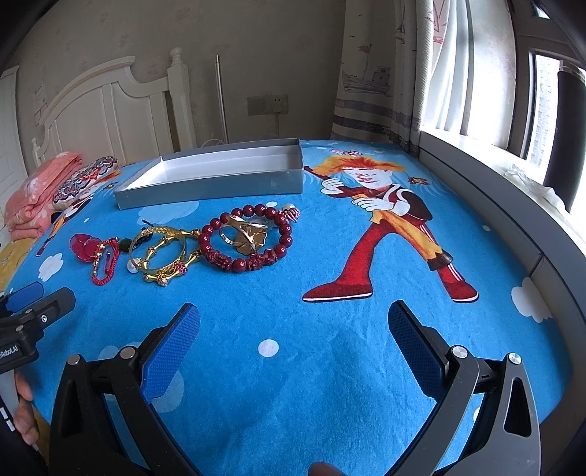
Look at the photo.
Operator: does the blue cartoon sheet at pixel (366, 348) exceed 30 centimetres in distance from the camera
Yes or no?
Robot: no
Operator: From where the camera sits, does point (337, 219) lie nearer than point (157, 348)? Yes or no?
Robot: no
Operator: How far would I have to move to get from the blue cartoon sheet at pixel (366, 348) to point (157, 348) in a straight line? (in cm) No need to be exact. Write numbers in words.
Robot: eleven centimetres
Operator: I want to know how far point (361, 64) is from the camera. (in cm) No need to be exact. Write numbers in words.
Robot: forty-nine centimetres
